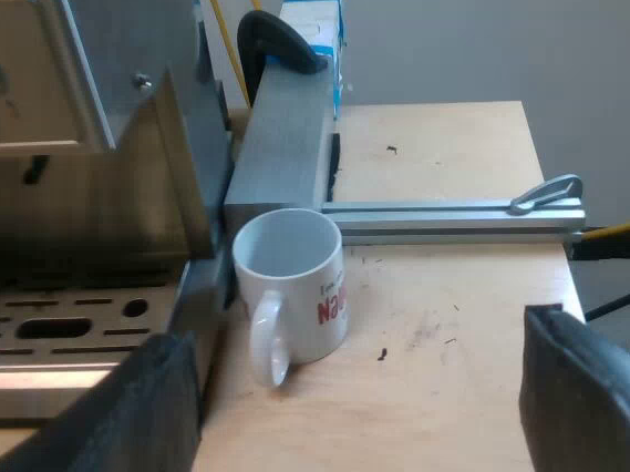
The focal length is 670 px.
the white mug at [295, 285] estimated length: 12.2 cm.
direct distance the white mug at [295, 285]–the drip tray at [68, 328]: 17.8 cm.
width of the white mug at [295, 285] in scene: 7.4 cm.
